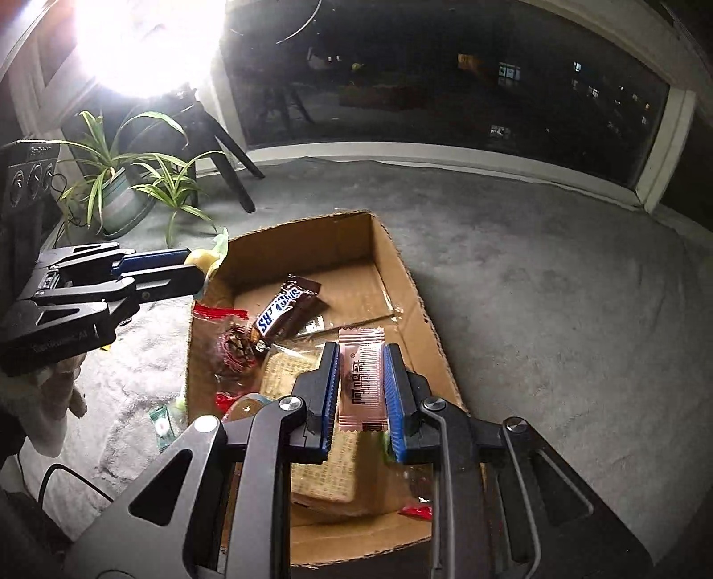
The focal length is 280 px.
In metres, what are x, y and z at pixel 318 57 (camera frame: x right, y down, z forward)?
(-0.059, -0.347, 0.318)

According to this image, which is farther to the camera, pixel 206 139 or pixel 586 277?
pixel 206 139

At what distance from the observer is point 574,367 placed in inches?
7.66

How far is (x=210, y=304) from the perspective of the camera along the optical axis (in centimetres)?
22.3

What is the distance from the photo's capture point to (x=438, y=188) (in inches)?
14.54

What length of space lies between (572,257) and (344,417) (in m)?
0.341

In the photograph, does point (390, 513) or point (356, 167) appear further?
point (356, 167)

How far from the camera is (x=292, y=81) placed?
1.164 ft

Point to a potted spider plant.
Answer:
[120,187]

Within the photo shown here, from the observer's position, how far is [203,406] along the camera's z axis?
0.531 ft

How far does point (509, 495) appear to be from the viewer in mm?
47

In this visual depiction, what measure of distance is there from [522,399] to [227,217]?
427 mm

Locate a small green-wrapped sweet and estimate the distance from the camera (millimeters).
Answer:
[161,426], 187 millimeters

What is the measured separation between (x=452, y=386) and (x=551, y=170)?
18.05 inches

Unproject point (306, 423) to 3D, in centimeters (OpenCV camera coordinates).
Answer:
(-1.5, 4.3, 7.4)

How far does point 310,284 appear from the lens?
247 mm

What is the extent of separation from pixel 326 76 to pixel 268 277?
33.0 cm

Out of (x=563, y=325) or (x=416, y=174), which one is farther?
(x=416, y=174)

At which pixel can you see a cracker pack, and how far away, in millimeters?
[325,472], 140 millimeters

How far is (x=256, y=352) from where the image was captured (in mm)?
215

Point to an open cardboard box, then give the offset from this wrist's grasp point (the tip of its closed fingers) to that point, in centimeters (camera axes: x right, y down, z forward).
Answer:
(398,265), offset (3.1, -4.9, 8.3)

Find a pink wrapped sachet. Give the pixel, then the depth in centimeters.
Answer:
[360, 379], 11.9 centimeters
